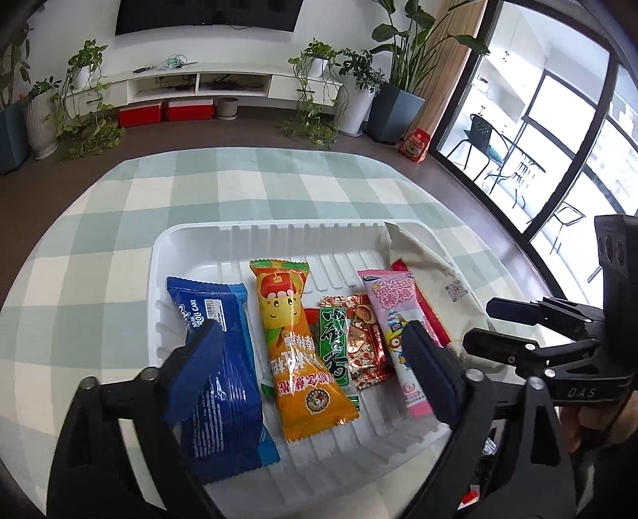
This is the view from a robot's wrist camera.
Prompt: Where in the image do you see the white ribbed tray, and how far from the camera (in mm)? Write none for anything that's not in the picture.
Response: 191,240, 190 mm

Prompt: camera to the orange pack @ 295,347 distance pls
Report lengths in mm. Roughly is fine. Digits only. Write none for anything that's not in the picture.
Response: 140

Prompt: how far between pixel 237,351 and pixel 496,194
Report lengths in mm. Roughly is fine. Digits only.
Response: 3001

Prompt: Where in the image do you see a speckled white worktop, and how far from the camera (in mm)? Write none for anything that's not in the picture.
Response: none

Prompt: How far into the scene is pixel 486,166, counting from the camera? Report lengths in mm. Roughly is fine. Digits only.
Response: 2159

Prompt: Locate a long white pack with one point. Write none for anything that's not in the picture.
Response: 435,288

